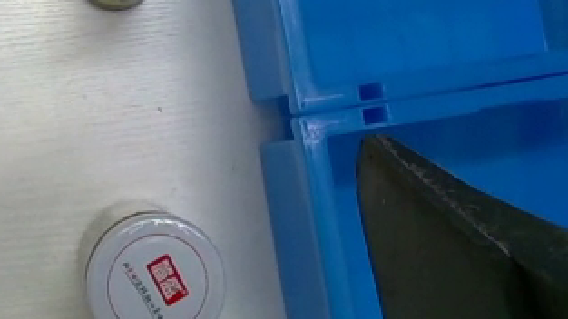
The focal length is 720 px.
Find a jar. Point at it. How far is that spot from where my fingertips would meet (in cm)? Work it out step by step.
Where the fingertips would meet: pixel (154, 148), depth ≈ 14.9 cm
Jar: pixel (151, 269), depth ≈ 30.9 cm
Forward = object depth - fingertip depth = 30.9 - 14.9 = 16.0 cm
Right of the fingertips ≈ -0.7 cm
Down from the fingertips ≈ 7.0 cm
Distance = √(forward² + right² + down²) = √(16.0² + (-0.7)² + 7.0²) = 17.5 cm
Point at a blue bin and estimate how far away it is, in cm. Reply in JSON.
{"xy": [559, 147], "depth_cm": 45.3}
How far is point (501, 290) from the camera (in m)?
0.080
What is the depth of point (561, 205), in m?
0.449
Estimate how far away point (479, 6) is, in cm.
45.7
